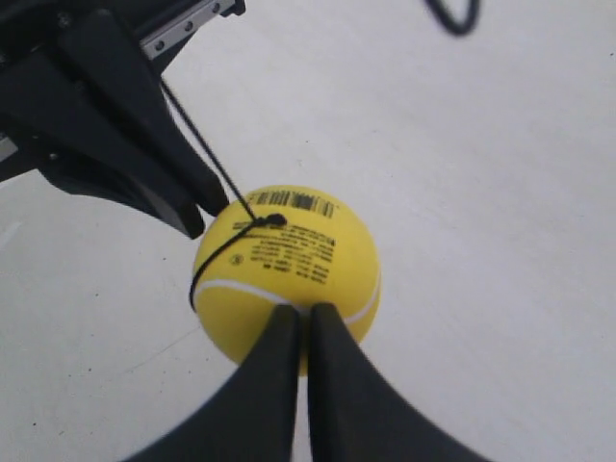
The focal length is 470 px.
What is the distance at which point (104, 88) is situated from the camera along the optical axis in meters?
0.136

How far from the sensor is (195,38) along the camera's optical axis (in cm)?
56.3

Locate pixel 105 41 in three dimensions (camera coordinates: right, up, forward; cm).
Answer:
(-5.8, 4.9, 13.8)

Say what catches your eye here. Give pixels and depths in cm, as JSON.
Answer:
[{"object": "ball", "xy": [290, 254], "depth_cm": 11.8}]

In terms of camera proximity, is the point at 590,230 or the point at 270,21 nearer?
the point at 590,230

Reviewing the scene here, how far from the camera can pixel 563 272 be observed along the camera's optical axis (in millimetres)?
270

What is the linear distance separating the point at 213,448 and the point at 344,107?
37.5 centimetres

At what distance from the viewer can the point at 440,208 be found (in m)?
0.319

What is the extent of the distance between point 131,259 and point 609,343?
12.27 inches

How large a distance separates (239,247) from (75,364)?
254mm

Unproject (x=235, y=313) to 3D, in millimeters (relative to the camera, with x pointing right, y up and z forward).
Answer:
(-18, -25, 118)

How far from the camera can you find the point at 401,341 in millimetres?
268

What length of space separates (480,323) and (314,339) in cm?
19.4

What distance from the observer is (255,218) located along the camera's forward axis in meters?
0.124

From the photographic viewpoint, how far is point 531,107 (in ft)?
1.170

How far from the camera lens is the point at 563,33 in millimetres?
401

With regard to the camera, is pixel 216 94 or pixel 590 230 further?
pixel 216 94

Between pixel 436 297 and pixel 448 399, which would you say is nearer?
pixel 448 399
